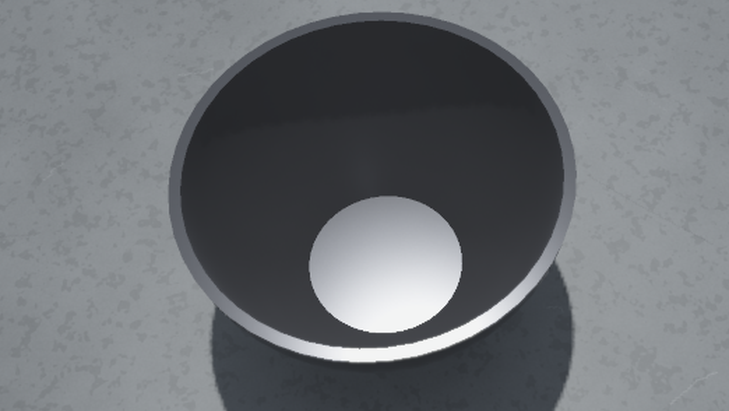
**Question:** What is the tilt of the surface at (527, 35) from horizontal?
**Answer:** 0°

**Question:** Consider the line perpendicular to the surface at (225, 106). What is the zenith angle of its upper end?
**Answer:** 82°

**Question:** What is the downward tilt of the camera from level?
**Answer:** 59°

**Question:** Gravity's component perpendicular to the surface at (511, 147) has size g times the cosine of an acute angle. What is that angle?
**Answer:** 65°

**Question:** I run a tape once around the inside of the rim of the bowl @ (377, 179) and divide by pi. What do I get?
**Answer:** 0.093 m

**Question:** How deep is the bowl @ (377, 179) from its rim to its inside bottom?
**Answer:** 0.049 m

